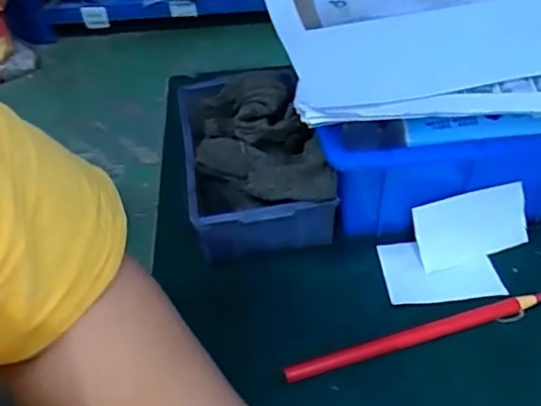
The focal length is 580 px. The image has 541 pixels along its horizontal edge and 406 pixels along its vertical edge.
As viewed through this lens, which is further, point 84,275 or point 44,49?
point 44,49

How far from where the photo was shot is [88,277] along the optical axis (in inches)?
9.53

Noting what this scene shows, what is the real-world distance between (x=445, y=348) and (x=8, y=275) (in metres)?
0.257

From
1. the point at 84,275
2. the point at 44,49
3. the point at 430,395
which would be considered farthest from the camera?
the point at 44,49

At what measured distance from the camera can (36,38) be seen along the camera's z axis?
2183mm

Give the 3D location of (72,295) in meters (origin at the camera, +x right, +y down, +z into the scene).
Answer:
(-0.082, 0.038, 0.239)

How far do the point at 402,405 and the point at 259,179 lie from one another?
165mm

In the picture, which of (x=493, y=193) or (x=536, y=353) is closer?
(x=536, y=353)

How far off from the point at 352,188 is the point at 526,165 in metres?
0.108

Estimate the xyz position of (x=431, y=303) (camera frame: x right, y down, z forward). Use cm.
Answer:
(10.3, 6.4, 37.1)

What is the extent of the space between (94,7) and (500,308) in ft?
6.724

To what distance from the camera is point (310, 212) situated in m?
0.368

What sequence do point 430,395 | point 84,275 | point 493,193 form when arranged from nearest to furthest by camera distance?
point 84,275
point 430,395
point 493,193

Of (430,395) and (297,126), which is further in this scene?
(297,126)

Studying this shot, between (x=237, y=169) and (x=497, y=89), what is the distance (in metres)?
0.174

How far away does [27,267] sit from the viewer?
0.662 ft

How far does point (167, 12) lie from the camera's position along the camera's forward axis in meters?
2.044

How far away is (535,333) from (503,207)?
8.3 cm

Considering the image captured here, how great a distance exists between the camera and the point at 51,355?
0.836 ft

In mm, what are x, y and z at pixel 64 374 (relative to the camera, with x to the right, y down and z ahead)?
(-91, 76, 254)

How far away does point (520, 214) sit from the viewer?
1.276 feet

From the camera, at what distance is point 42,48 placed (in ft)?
7.212

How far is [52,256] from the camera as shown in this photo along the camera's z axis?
216 millimetres
